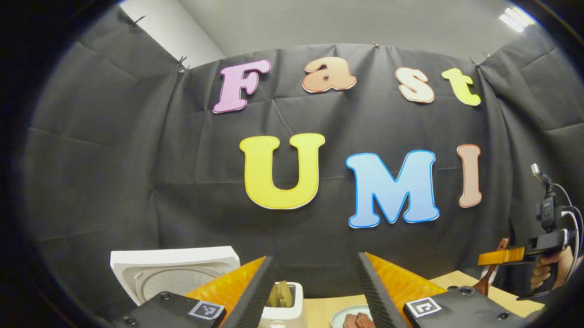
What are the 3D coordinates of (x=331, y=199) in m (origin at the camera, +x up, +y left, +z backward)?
(-0.153, -0.148, -0.715)

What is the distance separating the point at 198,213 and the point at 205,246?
17.4 centimetres

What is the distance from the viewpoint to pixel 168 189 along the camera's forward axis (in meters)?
0.82

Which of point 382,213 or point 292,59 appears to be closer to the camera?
point 382,213

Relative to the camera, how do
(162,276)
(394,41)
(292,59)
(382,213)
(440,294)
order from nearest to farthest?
(440,294), (162,276), (382,213), (292,59), (394,41)

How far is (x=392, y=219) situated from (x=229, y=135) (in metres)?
0.80

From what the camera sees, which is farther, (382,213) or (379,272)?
(382,213)

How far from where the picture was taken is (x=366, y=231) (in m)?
0.67

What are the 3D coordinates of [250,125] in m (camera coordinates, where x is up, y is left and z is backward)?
(0.194, 0.187, -0.848)

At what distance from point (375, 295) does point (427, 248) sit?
0.80 meters

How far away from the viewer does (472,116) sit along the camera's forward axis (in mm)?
644

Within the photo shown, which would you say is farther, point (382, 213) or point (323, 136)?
point (323, 136)

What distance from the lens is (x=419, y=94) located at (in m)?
0.71

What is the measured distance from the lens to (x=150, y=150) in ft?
2.71

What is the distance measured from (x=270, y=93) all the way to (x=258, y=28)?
184.3cm

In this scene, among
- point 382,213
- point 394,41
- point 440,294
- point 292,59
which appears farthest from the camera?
point 394,41

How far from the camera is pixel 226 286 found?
0.313 feet

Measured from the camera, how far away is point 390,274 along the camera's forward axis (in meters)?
0.10

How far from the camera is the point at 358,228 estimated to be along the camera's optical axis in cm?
68.1

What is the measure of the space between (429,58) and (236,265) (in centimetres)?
132.3

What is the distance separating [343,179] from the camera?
720 millimetres

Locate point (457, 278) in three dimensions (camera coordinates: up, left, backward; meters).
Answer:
(-0.618, -0.774, -0.512)

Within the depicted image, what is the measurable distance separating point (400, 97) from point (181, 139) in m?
1.07
